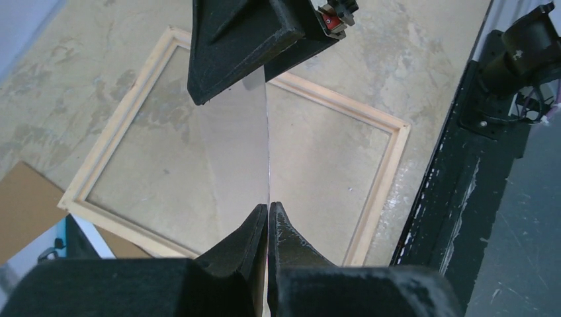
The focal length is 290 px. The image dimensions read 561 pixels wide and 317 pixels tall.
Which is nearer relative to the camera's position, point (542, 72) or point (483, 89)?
point (542, 72)

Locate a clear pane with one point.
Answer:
(239, 152)

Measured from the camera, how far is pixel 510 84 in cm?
42.3

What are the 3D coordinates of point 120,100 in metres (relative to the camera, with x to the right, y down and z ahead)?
(-0.274, -0.103, 0.471)

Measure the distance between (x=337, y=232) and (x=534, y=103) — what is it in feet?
1.24

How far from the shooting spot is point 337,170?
450mm

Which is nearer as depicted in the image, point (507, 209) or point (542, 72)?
point (542, 72)

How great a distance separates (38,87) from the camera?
47.4 centimetres

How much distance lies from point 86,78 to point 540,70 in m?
0.68

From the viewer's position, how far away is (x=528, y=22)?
360 millimetres

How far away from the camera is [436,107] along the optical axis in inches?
18.74

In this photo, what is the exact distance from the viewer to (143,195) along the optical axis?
0.44m

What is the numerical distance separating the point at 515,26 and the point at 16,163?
2.476 ft

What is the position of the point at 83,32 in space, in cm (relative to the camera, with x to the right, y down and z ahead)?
(-35.9, -23.0, 49.9)

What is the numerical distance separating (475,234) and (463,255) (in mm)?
38

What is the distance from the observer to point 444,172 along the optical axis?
1.462 ft

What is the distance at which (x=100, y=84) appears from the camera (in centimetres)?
47.7
